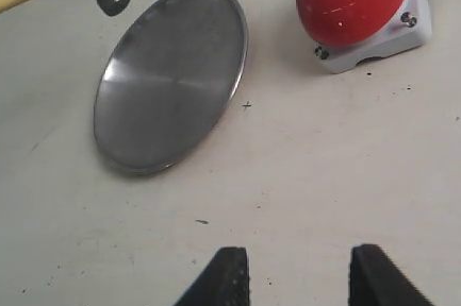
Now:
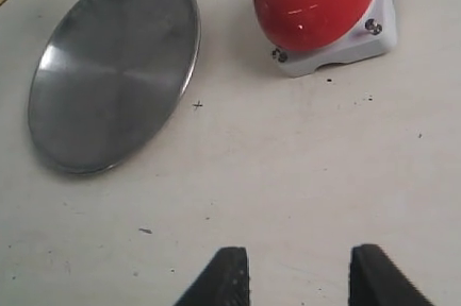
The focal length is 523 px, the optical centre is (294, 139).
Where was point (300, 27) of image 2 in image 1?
[340, 24]
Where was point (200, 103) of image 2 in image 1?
[249, 103]
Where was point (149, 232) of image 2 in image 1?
[205, 222]
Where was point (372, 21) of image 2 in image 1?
[407, 14]
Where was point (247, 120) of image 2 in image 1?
[293, 116]
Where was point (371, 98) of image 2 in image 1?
[409, 87]
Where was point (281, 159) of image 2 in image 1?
[326, 150]
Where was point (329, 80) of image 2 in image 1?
[369, 73]
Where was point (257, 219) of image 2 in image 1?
[304, 205]
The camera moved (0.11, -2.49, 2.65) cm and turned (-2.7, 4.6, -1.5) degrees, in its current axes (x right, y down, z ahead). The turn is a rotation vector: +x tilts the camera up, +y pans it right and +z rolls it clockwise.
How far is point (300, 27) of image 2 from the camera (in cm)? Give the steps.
In image 1: (340, 24)
Lens distortion: small
With the camera's turn undone = (340, 24) rotated by (2.7, -4.6, 1.5) degrees = (302, -1)
Disparity in y = -1 - 27 = -28 px
Pixels from centre = -1 - 139 = -140 px
Depth = (focal length · move down - pixels from centre · move ahead) / disparity = (523 · (-2.49) - (-140) · 2.65) / (-28) = (-1302.27 - (-371)) / (-28) = -931.27 / (-28) = 33.3 cm
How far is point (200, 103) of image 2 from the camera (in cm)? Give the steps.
In image 1: (249, 103)
Lens distortion: small
With the camera's turn undone = (249, 103) rotated by (2.7, -4.6, 1.5) degrees = (207, 76)
Disparity in y = 76 - 103 = -27 px
Pixels from centre = 76 - 139 = -63 px
Depth = (focal length · move down - pixels from centre · move ahead) / disparity = (523 · (-2.49) - (-63) · 2.65) / (-27) = (-1302.27 - (-166.95)) / (-27) = -1135.32 / (-27) = 42.0 cm
